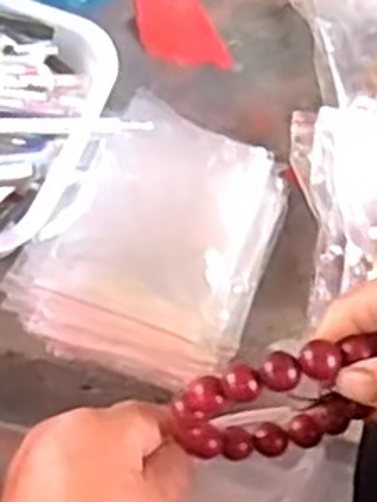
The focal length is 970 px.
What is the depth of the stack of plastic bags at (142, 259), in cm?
69.4
